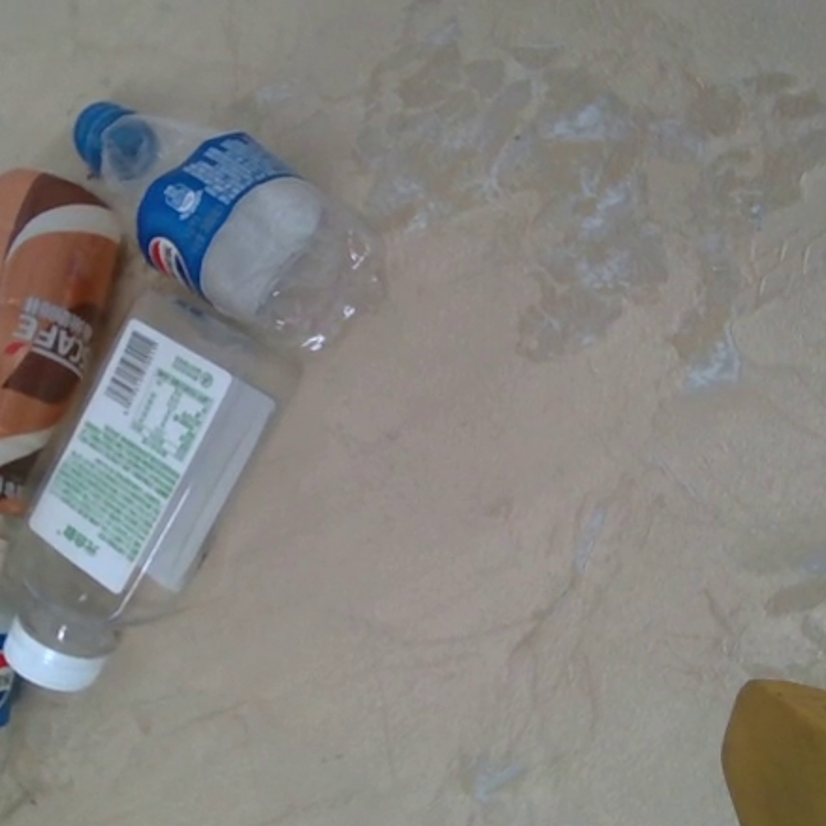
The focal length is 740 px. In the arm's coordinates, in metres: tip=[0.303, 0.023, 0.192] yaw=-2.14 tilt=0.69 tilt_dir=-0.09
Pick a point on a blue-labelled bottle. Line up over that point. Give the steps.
Blue-labelled bottle: pixel (224, 217)
Going straight down, the gripper lands at: (541, 610)
Offset right in the picture ≈ -0.100 m
Offset up in the picture ≈ 0.138 m
Picture right, in the arm's axes = (cos(yaw), sin(yaw)) = (cos(-2.14), sin(-2.14)) = (-0.539, -0.842)
Picture up, in the arm's axes = (-sin(yaw), cos(yaw)) = (0.842, -0.539)
Move = offset right × picture right + offset up × picture up = -0.100 × (-0.539, -0.842) + 0.138 × (0.842, -0.539) = (0.170, 0.010) m
Target = tip + move = (0.303, 0.023) + (0.170, 0.010) = (0.473, 0.033) m
Length of the move = √(0.170² + 0.010²) = 0.170 m
Lined up before the move (within 0.02 m)? 0.170 ≥ 0.02, so no
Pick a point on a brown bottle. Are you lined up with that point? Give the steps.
Brown bottle: pixel (27, 339)
Going straight down, the gripper lands at: (541, 610)
Offset right in the picture ≈ -0.178 m
Offset up in the picture ≈ 0.098 m
Picture right, in the arm's axes = (cos(yaw), sin(yaw)) = (cos(-2.14), sin(-2.14)) = (-0.539, -0.842)
Picture up, in the arm's axes = (-sin(yaw), cos(yaw)) = (0.842, -0.539)
Move = offset right × picture right + offset up × picture up = -0.178 × (-0.539, -0.842) + 0.098 × (0.842, -0.539) = (0.178, 0.097) m
Target = tip + move = (0.303, 0.023) + (0.178, 0.097) = (0.481, 0.120) m
Length of the move = √(0.178² + 0.097²) = 0.203 m
Lined up (within 0.02 m)? 0.203 ≥ 0.02, so no
